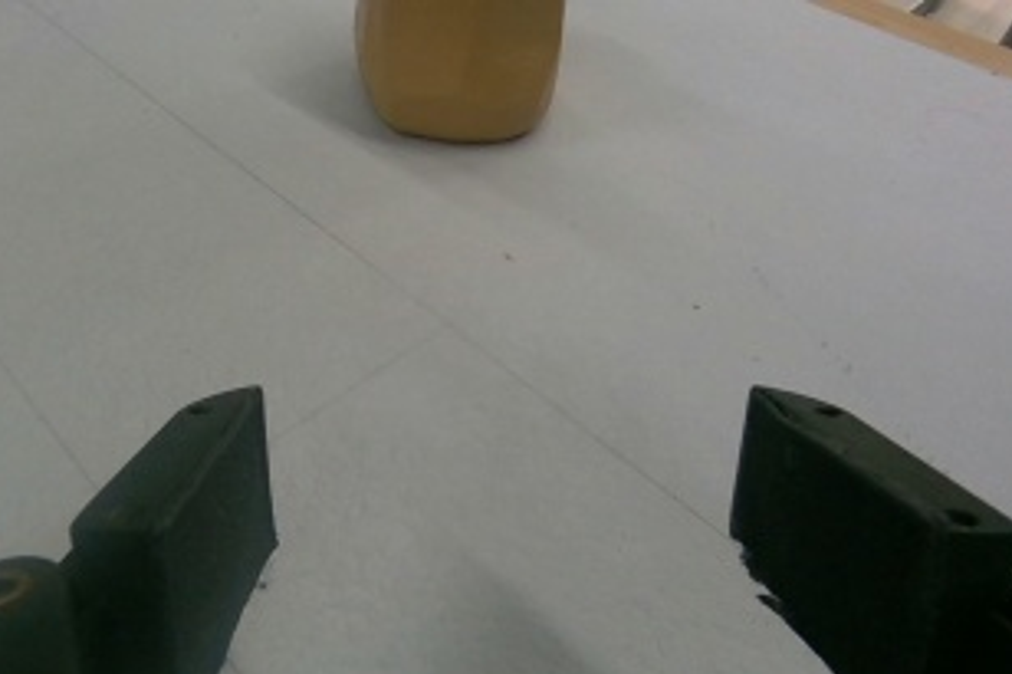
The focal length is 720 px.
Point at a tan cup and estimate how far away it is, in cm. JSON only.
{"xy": [458, 57], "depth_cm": 22.4}
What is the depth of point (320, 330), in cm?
18.8
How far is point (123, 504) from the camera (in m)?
0.070
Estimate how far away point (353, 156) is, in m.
0.241
